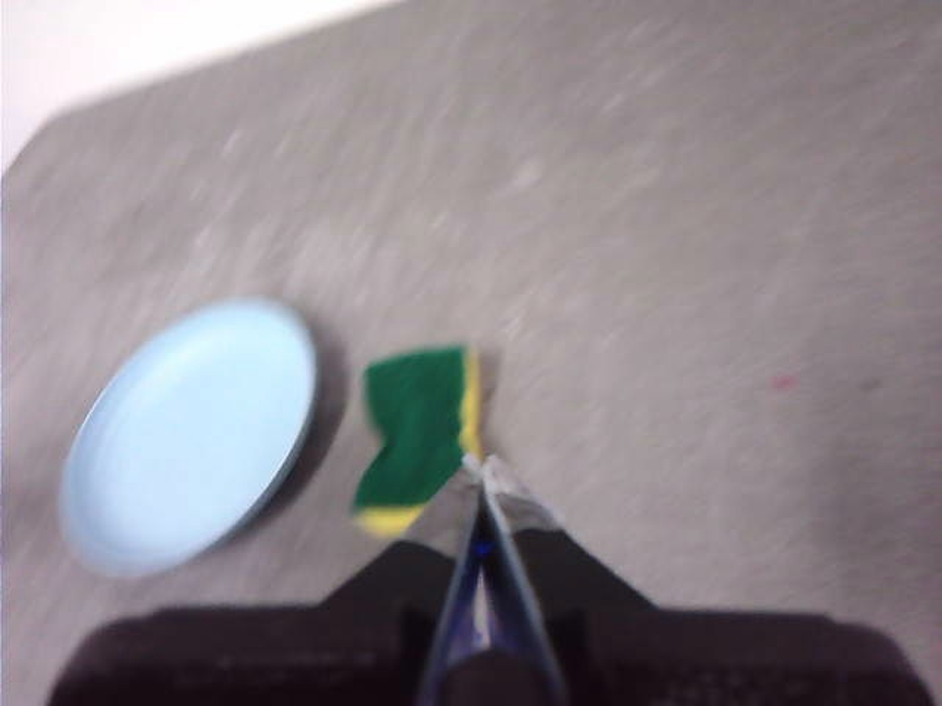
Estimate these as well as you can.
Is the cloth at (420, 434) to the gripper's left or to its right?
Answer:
left
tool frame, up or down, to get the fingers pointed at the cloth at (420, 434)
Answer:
down
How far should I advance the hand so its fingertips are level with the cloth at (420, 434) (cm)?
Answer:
roughly 20.2 centimeters
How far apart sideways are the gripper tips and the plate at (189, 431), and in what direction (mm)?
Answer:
left: 205 millimeters
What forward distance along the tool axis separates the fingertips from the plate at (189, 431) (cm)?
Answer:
roughly 30.0 centimeters
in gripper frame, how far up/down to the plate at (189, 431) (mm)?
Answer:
down: 149 millimeters
